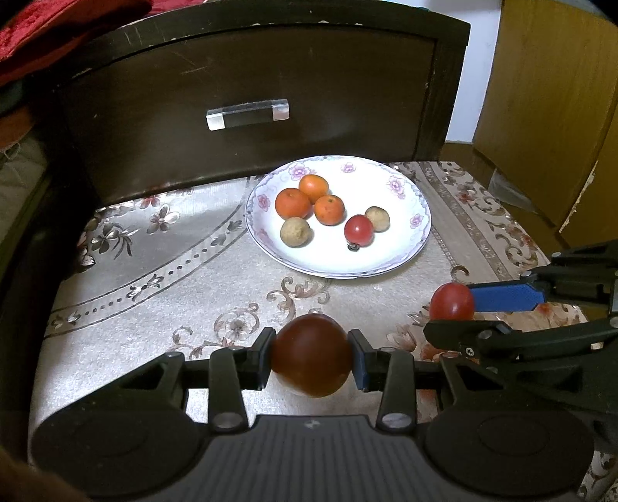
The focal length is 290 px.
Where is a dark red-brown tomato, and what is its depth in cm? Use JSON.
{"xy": [311, 355], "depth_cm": 11.8}
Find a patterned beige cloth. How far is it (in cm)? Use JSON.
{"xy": [155, 294], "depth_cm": 24.1}
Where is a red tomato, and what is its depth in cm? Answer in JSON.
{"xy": [359, 230], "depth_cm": 25.4}
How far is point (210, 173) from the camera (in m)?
0.330
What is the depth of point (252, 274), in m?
0.258
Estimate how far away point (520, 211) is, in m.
0.661
